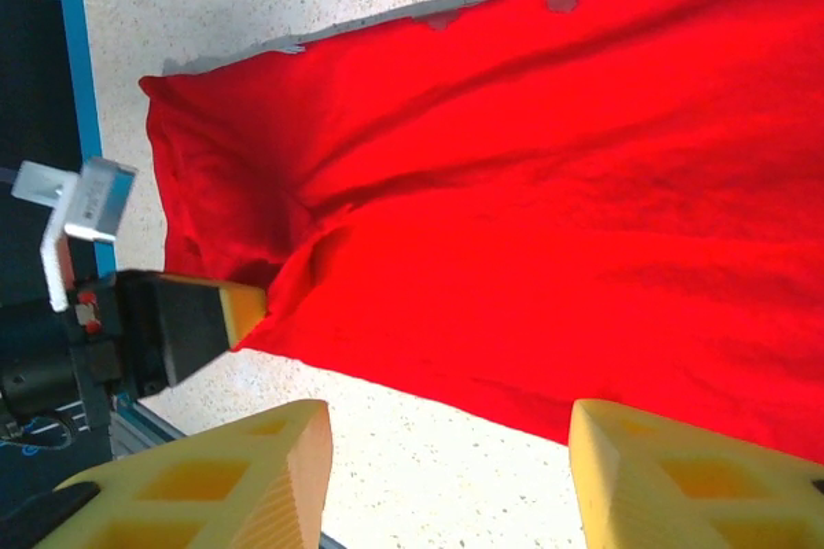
| sideways move to the red cloth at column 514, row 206 | right: 1.3 in |
| the red cloth offset from fingertips along pointing direction | 6.8 in |
